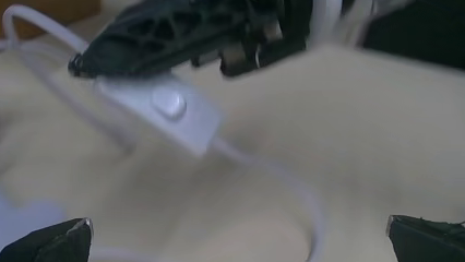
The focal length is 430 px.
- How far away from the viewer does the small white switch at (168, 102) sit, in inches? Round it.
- 7 in
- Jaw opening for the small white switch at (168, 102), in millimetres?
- 17 mm
